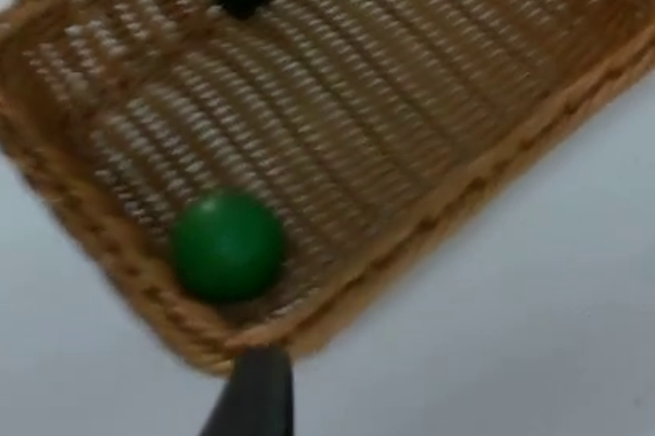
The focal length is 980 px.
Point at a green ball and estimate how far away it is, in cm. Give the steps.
Location: (227, 245)
Opposite edges: (171, 248), (287, 248)
Size in the image = 287 - 171 = 116 px
Real size ~ 5.5 cm
Distance = focal length * real size / size in the image = 980 * 5.5 / 116 = 46.5 cm
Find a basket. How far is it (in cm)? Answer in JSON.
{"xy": [654, 26], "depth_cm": 43.0}
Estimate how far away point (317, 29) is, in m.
0.569
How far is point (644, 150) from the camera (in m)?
0.544
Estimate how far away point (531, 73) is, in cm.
55.3
